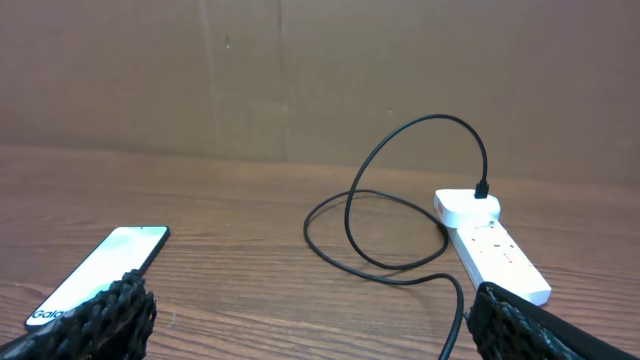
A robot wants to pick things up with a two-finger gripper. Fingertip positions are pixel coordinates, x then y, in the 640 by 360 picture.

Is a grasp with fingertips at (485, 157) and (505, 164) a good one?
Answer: No

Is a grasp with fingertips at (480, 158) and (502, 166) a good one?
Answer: No

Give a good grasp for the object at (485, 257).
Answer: [[449, 147], [469, 155]]

